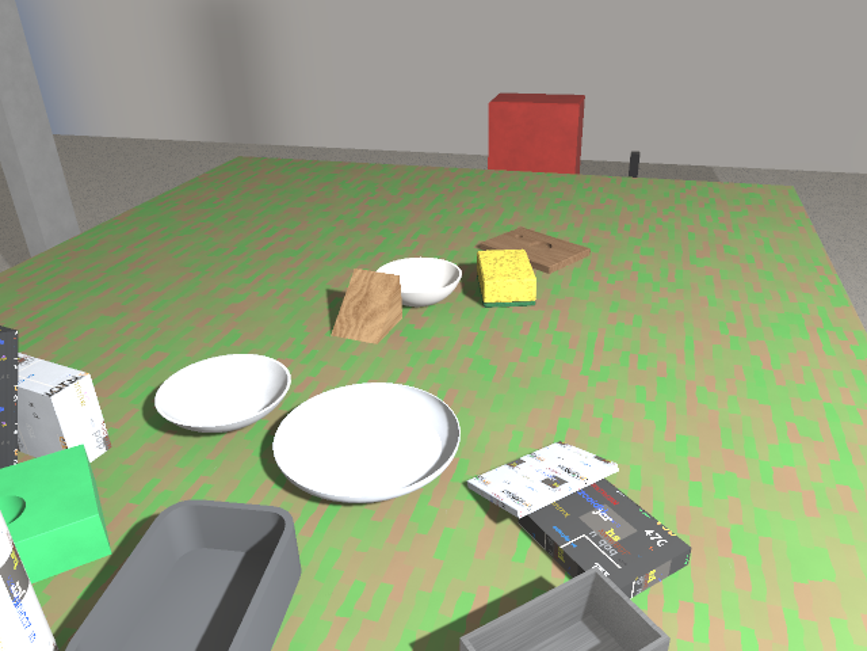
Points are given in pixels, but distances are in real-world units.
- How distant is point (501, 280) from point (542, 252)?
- 17 cm
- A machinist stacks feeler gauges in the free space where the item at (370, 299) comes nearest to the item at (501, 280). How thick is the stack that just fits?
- 10 cm
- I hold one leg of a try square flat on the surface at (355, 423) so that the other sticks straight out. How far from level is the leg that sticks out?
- 90 degrees
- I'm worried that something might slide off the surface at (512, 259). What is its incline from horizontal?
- 0 degrees
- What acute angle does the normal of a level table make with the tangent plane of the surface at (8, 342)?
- 0 degrees
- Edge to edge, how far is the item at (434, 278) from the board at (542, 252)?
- 12 cm
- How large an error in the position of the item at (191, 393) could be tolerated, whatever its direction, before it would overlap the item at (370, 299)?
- 11 cm
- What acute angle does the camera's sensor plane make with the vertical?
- 28 degrees
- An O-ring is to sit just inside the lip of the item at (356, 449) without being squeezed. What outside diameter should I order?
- 16 cm
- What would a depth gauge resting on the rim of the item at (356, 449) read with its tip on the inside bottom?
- 2 cm
